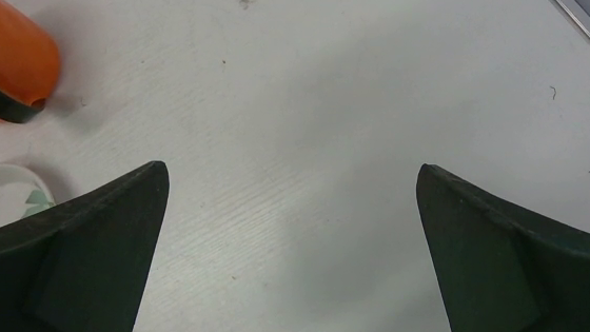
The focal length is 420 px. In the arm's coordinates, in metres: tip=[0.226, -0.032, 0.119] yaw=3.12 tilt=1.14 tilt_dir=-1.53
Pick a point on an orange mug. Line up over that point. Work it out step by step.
Orange mug: pixel (13, 64)
Going straight down, the gripper lands at: (318, 200)
Error right in the picture ≈ -0.193 m
Error up in the picture ≈ 0.083 m
Picture right, in the arm's axes = (cos(yaw), sin(yaw)) = (cos(3.12), sin(3.12)) = (-1.000, 0.022)
Picture up, in the arm's axes = (-sin(yaw), cos(yaw)) = (-0.022, -1.000)
Move = error right × picture right + error up × picture up = -0.193 × (-1.000, 0.022) + 0.083 × (-0.022, -1.000) = (0.191, -0.087) m
Target = tip + move = (0.226, -0.032) + (0.191, -0.087) = (0.417, -0.119) m
Length of the move = √(0.191² + (-0.087)²) = 0.210 m
Lined up already (within 0.02 m)? 0.210 ≥ 0.02, so no
